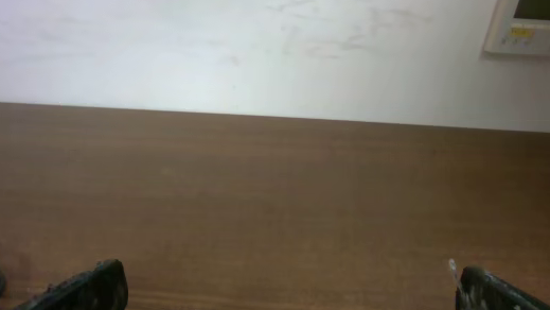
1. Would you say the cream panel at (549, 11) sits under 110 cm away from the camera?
Yes.
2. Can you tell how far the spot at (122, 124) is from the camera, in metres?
Along the camera's viewing axis, the spot at (122, 124) is 0.577 m out.
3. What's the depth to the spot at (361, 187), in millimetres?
The distance between the lens and the spot at (361, 187) is 440 mm.
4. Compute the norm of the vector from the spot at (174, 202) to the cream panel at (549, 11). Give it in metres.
The distance of the spot at (174, 202) from the cream panel at (549, 11) is about 0.641 m.
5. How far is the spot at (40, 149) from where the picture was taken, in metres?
Seen from the camera, the spot at (40, 149) lies at a depth of 0.497 m.
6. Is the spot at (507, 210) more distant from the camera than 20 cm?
Yes.
